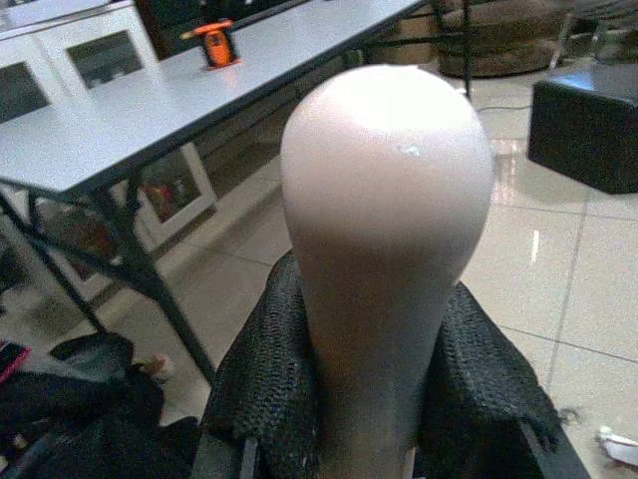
Looking through the camera, point x=56, y=429 is about 27 inches away.
For point x=284, y=287 versus point x=25, y=23, the deeper object is point x=25, y=23.
The Euclidean distance from point x=78, y=62 to point x=25, y=23 measures 6 inches.
The depth of point x=78, y=62 exceeds that of point x=48, y=259 by 9 inches.
Measured from the camera, the farther of point x=73, y=52 and point x=375, y=449 is point x=73, y=52.
